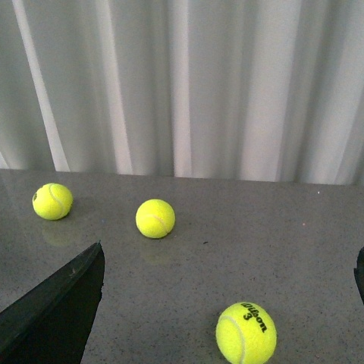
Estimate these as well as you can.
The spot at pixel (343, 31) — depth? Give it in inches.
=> 21.8
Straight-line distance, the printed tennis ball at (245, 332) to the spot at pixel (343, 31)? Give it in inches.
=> 22.1
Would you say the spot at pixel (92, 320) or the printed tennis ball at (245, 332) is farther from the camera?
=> printed tennis ball at (245, 332)
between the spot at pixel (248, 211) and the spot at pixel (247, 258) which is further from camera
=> spot at pixel (248, 211)
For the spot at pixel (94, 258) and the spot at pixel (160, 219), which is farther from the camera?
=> spot at pixel (160, 219)
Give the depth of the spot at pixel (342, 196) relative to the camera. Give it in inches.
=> 25.6
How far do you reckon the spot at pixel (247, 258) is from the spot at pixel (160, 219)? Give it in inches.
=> 6.2
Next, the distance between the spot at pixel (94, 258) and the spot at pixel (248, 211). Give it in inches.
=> 21.0
